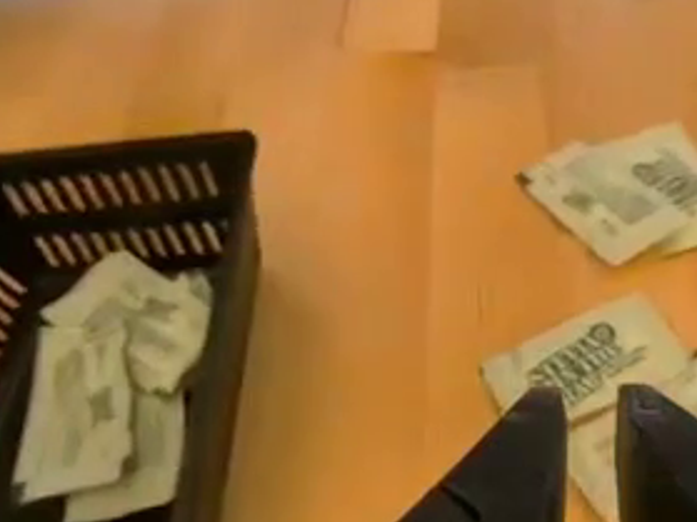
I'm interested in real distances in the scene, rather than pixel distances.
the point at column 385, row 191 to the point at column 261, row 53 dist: 12.1 cm.
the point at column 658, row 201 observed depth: 29.8 cm.
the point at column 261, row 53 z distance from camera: 40.9 cm.
